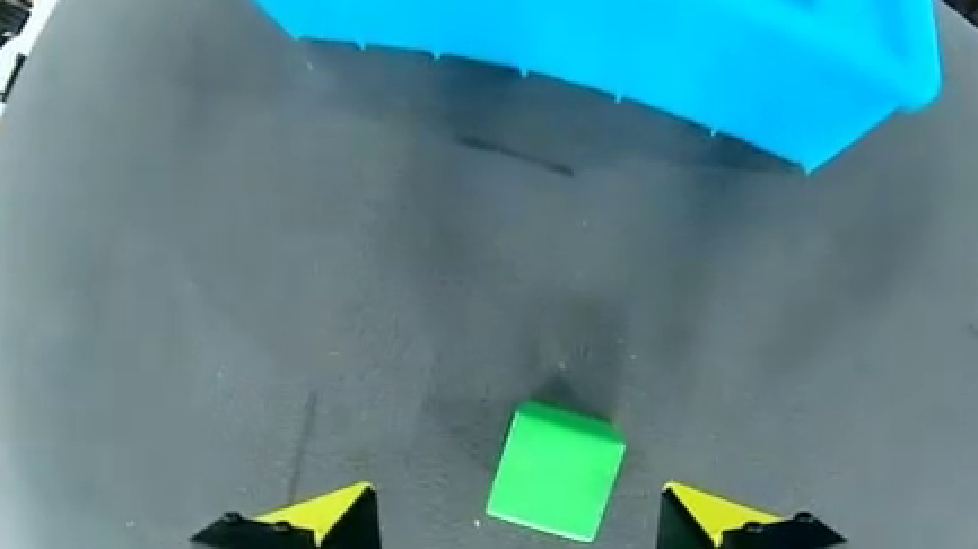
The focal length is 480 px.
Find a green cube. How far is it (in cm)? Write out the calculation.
Pixel: (561, 459)
Edge pixels: (503, 456), (611, 488)
Apparent span = sqrt((611 - 503)**2 + (488 - 456)**2) = 113 px
Actual span ~ 2.8 cm
Depth = focal length * actual span / apparent span = 480 * 2.8 / 113 = 11.9 cm
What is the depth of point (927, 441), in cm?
13.1
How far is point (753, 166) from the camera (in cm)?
14.1
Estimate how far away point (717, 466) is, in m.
0.138
